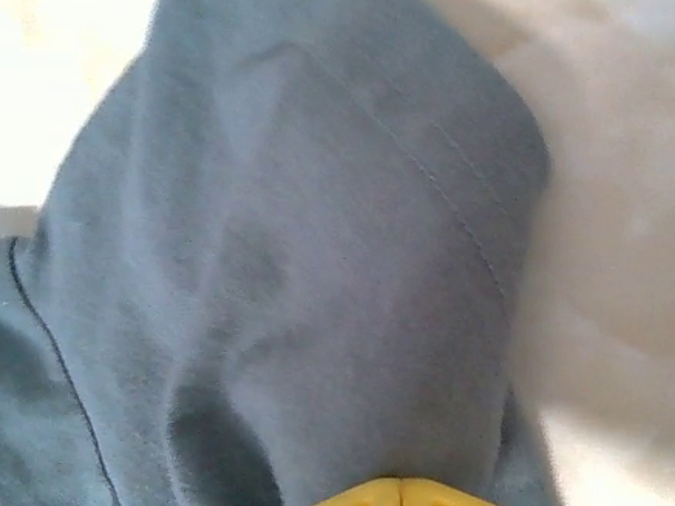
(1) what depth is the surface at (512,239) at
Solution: Roughly 10.4 centimetres from the viewpoint.
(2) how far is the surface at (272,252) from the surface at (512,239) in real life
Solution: Approximately 4.7 centimetres.
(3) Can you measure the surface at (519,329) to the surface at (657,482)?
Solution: 3.4 centimetres
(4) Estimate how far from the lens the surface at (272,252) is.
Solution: It's about 12.3 centimetres away.
